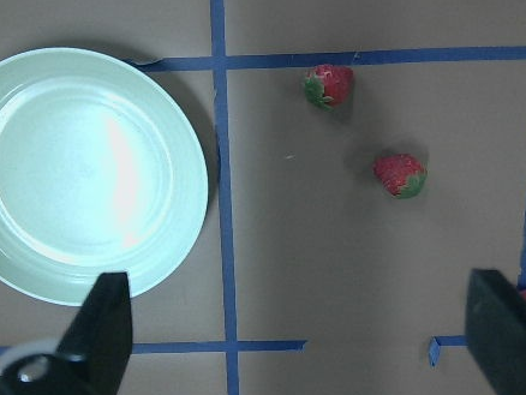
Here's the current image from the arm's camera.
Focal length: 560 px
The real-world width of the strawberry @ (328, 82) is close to 3.2 centimeters.
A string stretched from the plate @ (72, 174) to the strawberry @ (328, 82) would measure 20.4 centimeters.
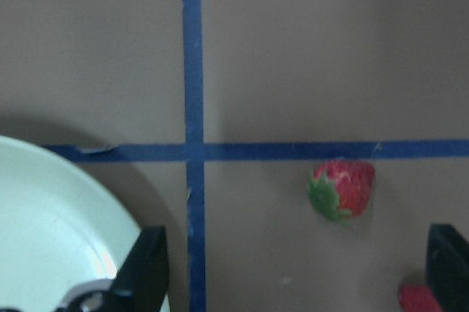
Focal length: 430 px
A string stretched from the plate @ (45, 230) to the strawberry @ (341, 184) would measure 15.8 centimeters.
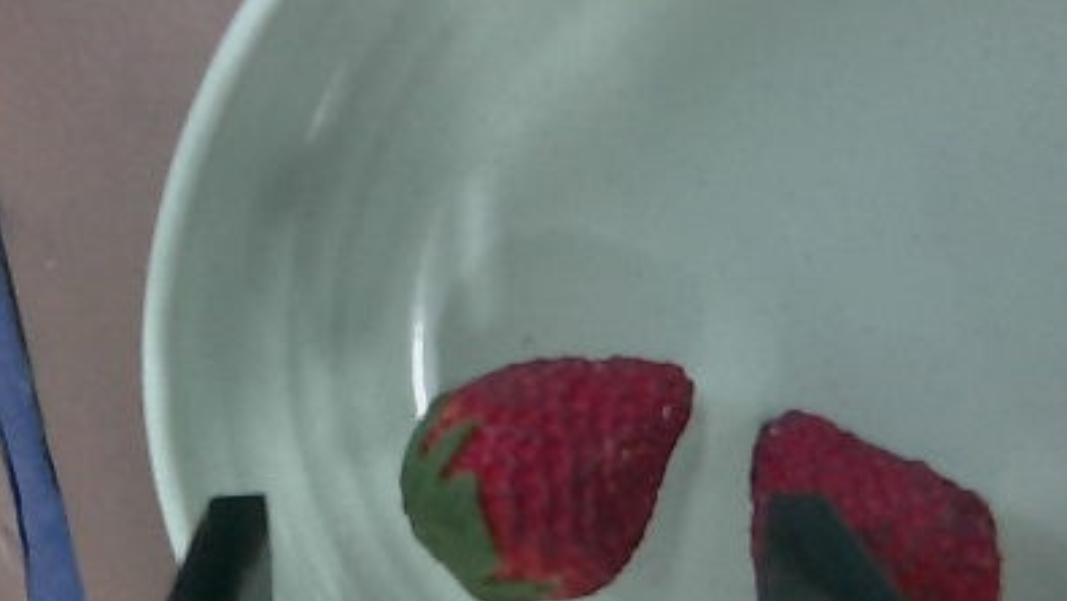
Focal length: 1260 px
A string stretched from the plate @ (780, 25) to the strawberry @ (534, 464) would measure 6.1 centimeters.
